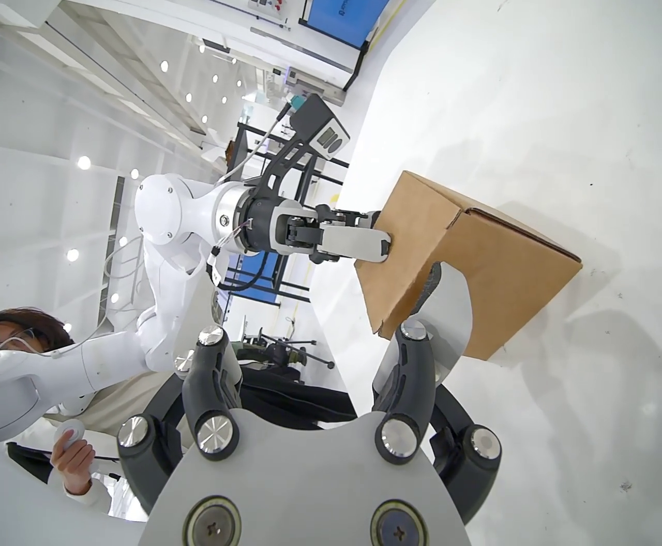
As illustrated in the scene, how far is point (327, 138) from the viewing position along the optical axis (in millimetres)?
227

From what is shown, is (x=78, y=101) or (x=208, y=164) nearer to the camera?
(x=78, y=101)

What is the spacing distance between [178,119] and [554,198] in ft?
19.32

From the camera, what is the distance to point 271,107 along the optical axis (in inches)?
178.56

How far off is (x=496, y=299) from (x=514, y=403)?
6.2 centimetres

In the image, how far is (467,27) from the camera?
26.6cm

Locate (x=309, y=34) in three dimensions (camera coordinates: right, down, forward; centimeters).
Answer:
(-9.1, -328.6, 346.0)

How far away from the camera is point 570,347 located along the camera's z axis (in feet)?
0.37

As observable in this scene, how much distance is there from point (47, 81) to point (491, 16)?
443.7cm

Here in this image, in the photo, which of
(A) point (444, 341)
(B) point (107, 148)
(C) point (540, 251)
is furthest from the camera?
(B) point (107, 148)

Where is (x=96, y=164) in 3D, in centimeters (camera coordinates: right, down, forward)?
(-311.8, -141.0, 347.1)

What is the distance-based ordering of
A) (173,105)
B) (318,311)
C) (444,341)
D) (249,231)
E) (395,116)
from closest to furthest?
(444,341), (249,231), (395,116), (318,311), (173,105)

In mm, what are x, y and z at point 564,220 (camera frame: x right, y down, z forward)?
(141, -24, 131)

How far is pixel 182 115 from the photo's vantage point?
4614mm

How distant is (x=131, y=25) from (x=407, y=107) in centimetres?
465.7

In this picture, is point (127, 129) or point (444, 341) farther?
point (127, 129)

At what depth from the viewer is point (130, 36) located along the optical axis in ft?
10.02

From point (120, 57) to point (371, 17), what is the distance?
344.3cm

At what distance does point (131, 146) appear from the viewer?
3.94 meters

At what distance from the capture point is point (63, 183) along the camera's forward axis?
311.4 cm

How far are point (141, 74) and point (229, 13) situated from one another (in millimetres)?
1610

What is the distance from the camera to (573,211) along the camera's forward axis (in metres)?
0.13

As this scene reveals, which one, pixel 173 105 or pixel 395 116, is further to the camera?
pixel 173 105
